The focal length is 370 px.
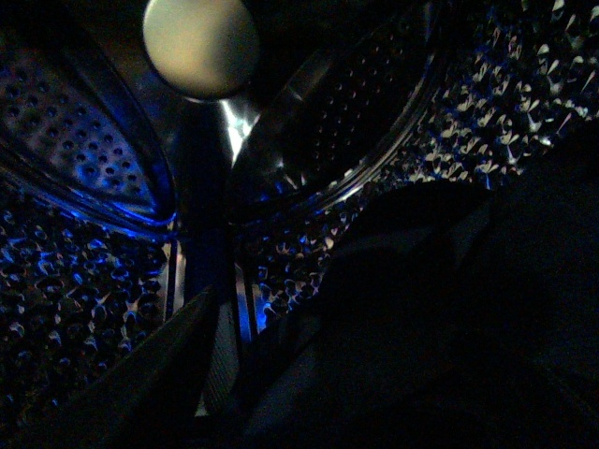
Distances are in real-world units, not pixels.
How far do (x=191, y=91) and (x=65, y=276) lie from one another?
0.214 m

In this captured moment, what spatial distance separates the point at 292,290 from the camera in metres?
0.419

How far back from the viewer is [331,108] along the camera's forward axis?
0.428 meters

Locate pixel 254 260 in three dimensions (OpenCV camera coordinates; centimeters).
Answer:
(-5.6, 3.8, 46.6)

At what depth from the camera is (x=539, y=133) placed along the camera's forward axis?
0.291m

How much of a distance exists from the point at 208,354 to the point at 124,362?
0.025 m

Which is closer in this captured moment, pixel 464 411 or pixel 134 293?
pixel 464 411

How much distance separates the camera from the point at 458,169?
37.0 centimetres

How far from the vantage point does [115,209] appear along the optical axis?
1.448 ft

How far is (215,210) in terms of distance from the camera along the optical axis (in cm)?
47.0

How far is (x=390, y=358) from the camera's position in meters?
0.095

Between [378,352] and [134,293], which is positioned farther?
[134,293]

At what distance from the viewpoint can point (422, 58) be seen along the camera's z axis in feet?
1.345

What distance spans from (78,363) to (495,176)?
1.282 feet

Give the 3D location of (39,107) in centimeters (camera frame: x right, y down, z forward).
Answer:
(-24.2, -11.4, 34.4)

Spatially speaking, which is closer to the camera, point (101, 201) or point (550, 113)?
point (550, 113)

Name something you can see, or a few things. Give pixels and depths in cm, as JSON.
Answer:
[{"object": "perforated drum", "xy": [76, 271], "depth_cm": 36.7}]

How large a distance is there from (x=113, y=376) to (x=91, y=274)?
359 mm
